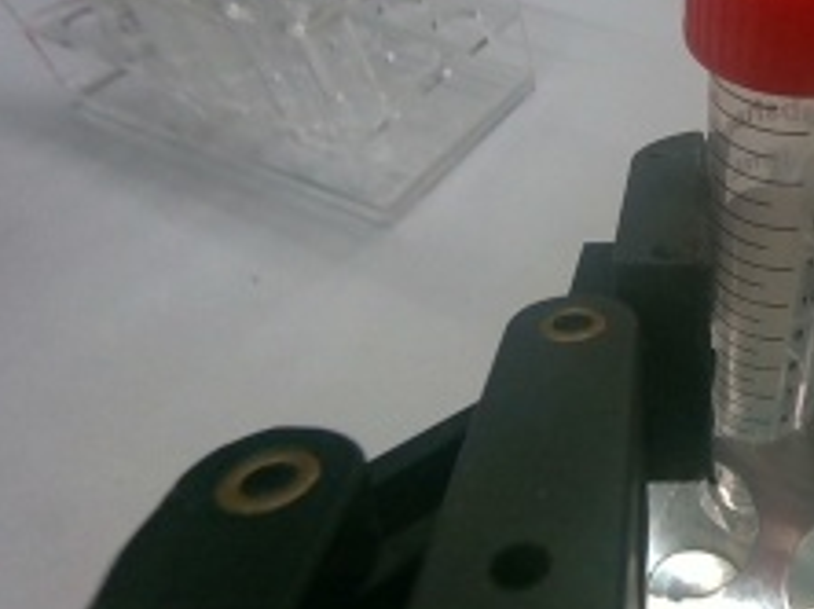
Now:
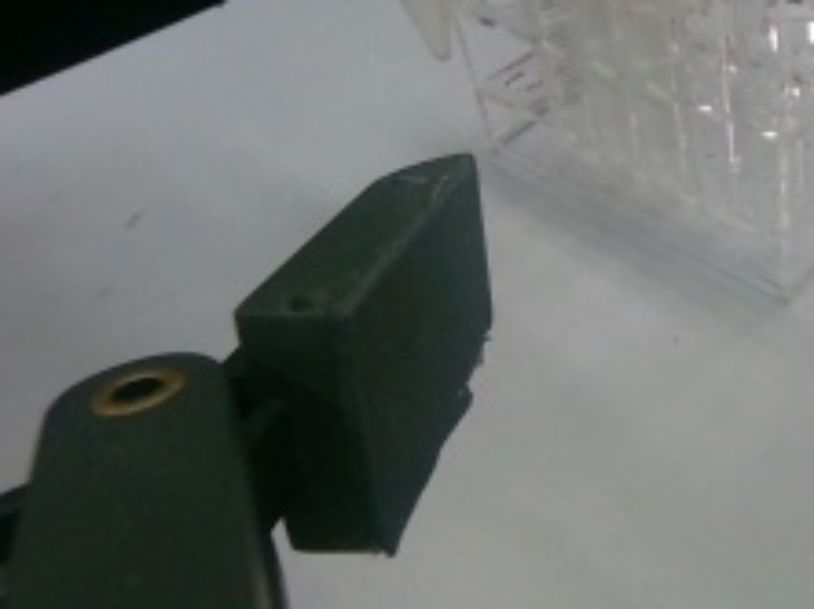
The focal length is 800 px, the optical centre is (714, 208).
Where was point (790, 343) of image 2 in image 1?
[384, 265]
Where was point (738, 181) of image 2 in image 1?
[306, 95]
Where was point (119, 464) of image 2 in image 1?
on the gripper
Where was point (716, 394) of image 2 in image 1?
[291, 329]
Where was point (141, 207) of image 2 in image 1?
out of view
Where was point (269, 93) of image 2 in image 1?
out of view
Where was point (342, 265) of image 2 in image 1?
on the gripper
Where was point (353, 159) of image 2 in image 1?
out of view
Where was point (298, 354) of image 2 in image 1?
on the gripper
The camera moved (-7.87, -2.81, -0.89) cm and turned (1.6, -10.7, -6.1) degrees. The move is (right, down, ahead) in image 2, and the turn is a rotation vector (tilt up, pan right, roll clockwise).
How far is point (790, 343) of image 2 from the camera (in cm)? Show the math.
Match in image 1: (384, 265)
Lens distortion: small
Without the rotation = (384, 265) rotated by (-1.6, 10.7, 6.1) degrees = (542, 258)
Shift in x = 542 - 790 = -248 px
Pixels from centre = 542 - 714 = -172 px
Depth = (focal length · move right - pixels from centre · move ahead) / shift = (800 · (-7.87) - (-172) · (-0.89)) / (-248) = (-6296 - 153.08) / (-248) = -6449.08 / (-248) = 26.0 cm
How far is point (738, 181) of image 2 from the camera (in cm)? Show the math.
Match in image 1: (306, 95)
Lens distortion: small
Without the rotation = (306, 95) rotated by (-1.6, 10.7, 6.1) degrees = (492, 93)
Shift in x = 492 - 738 = -246 px
Pixels from centre = 492 - 714 = -222 px
Depth = (focal length · move right - pixels from centre · move ahead) / shift = (800 · (-7.87) - (-222) · (-0.89)) / (-246) = (-6296 - 197.58) / (-246) = -6493.58 / (-246) = 26.4 cm
